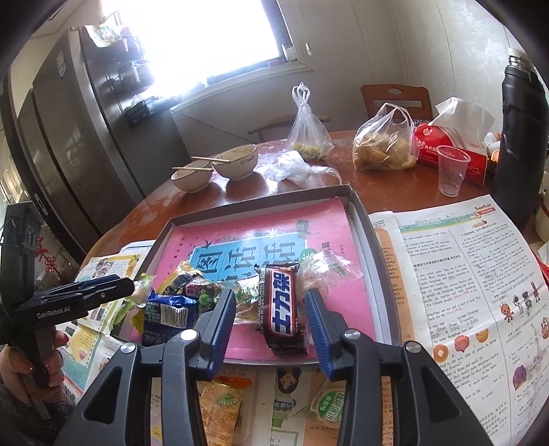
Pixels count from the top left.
### Looking at this photo, what's the depth of the spot at [357, 232]? Give it in m. No need to be exact.
The distance between the camera and the spot at [357, 232] comes out to 0.24 m.

### Would the spot at [192, 367] be more than 0.048 m from the camera in this shot?
Yes

### Tell me which of the spot at [268, 236] and the spot at [408, 355] sits nearer to the lens.
Out of the spot at [268, 236] and the spot at [408, 355], closest to the camera is the spot at [408, 355].

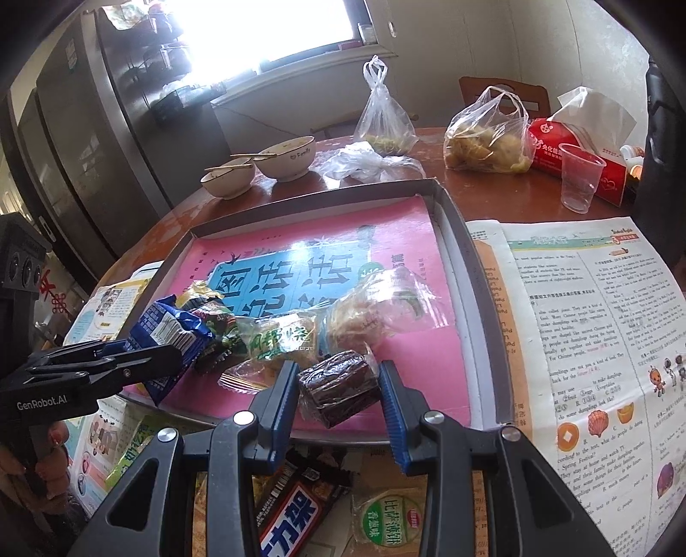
### Looking at this photo, what's the depth of the spot at [259, 349]? Give it in m. No need to be exact.
The distance between the camera and the spot at [259, 349] comes out to 0.13 m.

### Would the spot at [191, 100] be more than 1.3 m from the camera in this shot?
No

### Tell me which of the spot at [350, 250] and the spot at [525, 356] sits nearer to the lens.
Out of the spot at [350, 250] and the spot at [525, 356], closest to the camera is the spot at [525, 356].

